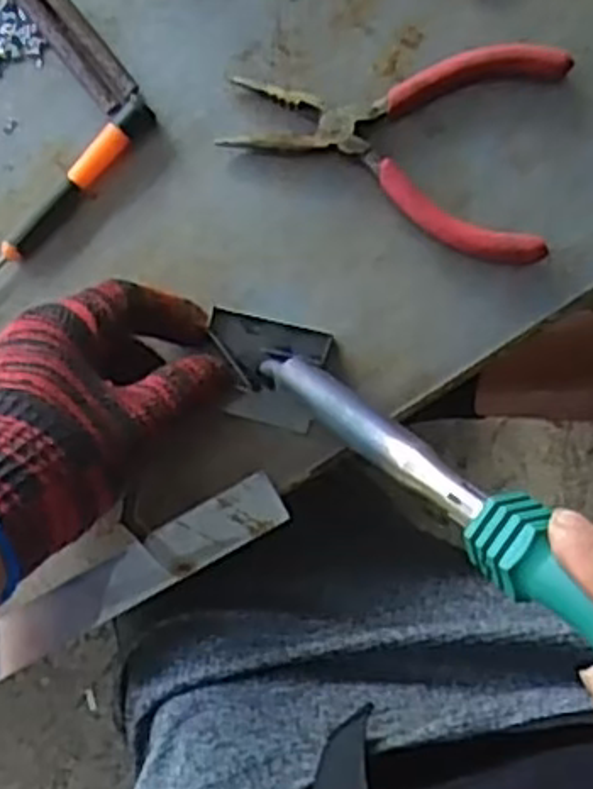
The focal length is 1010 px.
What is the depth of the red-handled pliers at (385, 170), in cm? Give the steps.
Opposite edges: (215, 143), (573, 61)
Real span across the line of sight ~ 16.4 cm
Span in pixels = sqrt((573 - 215)**2 + (143 - 61)**2) = 367 px
Depth = focal length * real span / span in pixels = 1010 * 16.4 / 367 = 45.1 cm
